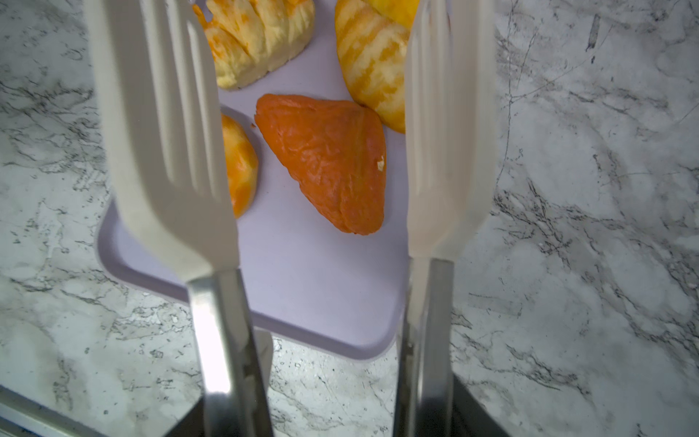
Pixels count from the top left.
Along the tool axis, the lilac tray at (326, 279) sits beyond the tool tip by 113 millimeters.
